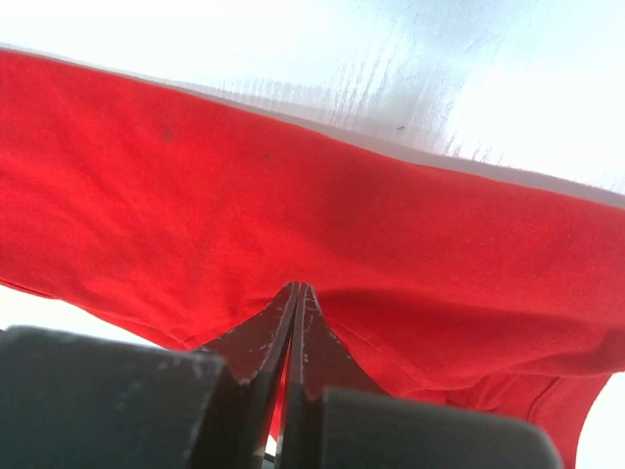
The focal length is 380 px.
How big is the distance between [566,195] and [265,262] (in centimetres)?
14.7

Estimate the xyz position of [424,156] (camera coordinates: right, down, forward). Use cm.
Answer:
(5.0, -3.7, 17.0)

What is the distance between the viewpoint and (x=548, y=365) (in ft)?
0.65

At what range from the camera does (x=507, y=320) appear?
0.19m

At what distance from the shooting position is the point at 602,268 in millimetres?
170

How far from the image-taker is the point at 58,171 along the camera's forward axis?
229 mm

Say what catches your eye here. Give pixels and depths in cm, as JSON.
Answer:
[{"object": "red cloth", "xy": [293, 194], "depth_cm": 19.2}]

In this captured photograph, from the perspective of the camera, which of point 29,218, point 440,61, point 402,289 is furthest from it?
point 29,218

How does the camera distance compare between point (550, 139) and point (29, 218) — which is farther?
point (29, 218)

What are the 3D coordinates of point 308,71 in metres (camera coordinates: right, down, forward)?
(-0.002, -0.075, 0.169)

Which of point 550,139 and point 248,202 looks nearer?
point 550,139

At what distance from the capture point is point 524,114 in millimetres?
155

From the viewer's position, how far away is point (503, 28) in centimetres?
14.6

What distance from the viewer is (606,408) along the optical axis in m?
0.21

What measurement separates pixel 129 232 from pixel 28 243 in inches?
3.49

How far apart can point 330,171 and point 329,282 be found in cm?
6.0

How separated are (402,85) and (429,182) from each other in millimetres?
44

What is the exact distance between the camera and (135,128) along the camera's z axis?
0.20 meters
